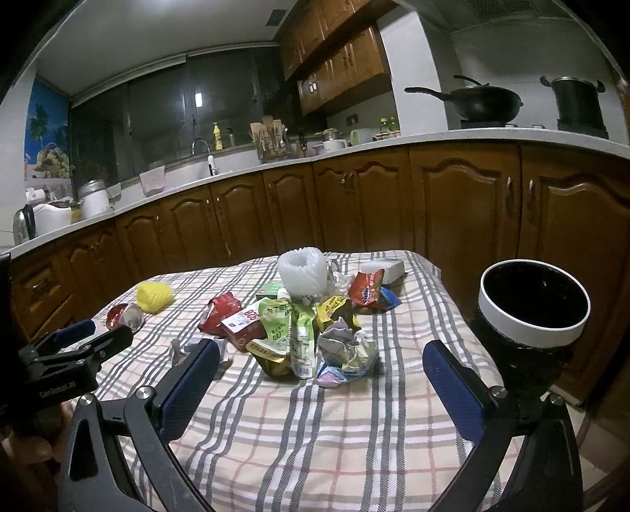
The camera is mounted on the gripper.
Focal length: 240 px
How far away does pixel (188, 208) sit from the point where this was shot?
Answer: Estimated at 1.332 meters.
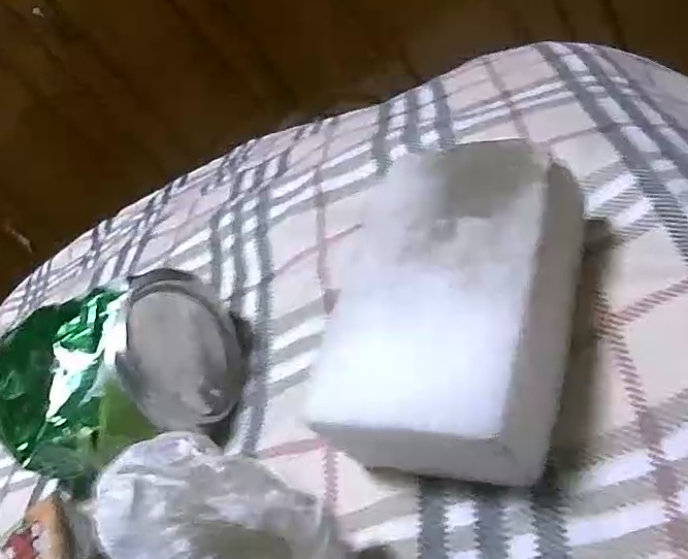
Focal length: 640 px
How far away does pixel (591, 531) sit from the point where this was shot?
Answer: Estimated at 0.112 meters.
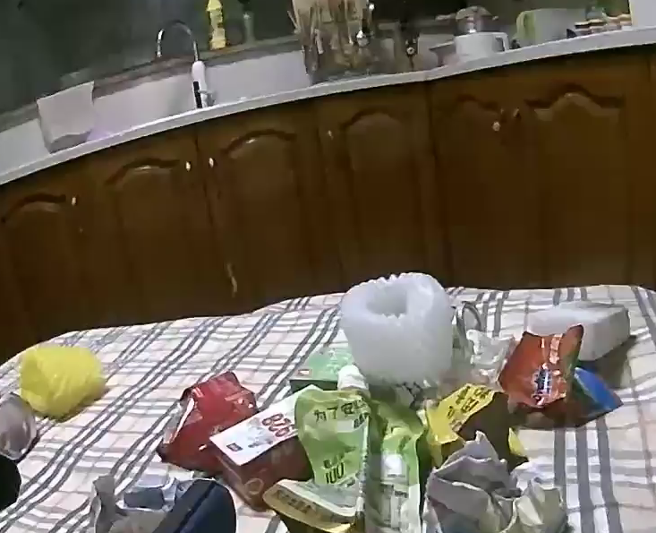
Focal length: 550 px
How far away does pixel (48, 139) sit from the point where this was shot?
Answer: Estimated at 1.856 meters.
